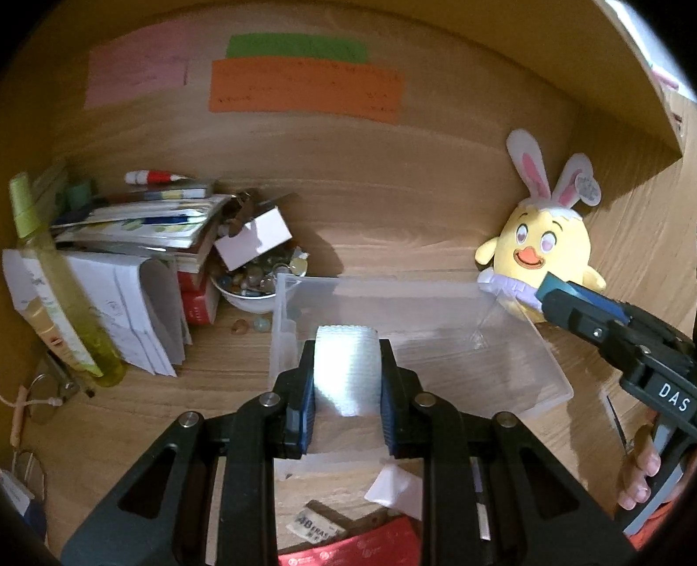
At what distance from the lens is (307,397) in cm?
8.3

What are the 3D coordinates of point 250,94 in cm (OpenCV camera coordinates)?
(-10.2, -19.7, 21.7)

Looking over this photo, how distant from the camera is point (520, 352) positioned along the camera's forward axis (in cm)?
24.7

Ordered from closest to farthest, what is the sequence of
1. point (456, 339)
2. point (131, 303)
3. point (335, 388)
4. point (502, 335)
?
point (335, 388) → point (131, 303) → point (502, 335) → point (456, 339)

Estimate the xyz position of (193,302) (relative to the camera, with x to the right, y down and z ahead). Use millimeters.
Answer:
(-153, 19, 235)

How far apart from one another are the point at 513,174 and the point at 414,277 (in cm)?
23.3

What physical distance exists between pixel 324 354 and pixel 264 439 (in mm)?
38

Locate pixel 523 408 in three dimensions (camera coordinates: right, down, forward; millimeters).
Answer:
(199, 143, 235)

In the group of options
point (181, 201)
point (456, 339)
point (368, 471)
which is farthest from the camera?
point (456, 339)

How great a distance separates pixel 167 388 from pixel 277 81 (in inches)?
12.93

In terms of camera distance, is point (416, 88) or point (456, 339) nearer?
point (416, 88)

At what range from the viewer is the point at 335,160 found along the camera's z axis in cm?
28.7

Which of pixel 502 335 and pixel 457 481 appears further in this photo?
pixel 502 335

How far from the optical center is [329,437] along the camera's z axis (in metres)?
0.203

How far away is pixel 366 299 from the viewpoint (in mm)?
267

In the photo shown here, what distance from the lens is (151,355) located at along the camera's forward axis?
19.3 cm

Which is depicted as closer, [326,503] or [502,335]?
[326,503]

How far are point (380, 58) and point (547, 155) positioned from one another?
0.307 m

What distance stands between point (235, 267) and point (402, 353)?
0.198 metres

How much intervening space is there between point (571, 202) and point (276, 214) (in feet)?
1.302

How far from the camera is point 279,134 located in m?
0.254

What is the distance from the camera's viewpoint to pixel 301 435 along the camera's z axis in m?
0.070

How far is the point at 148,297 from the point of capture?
6.33 inches
